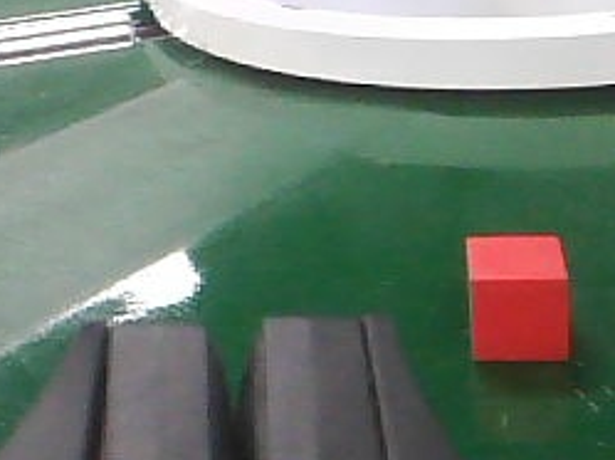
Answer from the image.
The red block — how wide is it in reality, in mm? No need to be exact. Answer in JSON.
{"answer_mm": 35}
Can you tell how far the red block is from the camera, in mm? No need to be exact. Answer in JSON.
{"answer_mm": 448}
